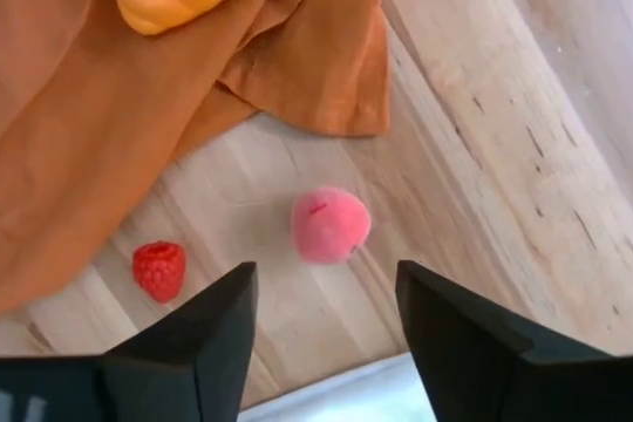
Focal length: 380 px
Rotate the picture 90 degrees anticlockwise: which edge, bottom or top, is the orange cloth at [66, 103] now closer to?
Bottom
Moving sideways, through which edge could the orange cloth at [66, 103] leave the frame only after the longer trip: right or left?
Right
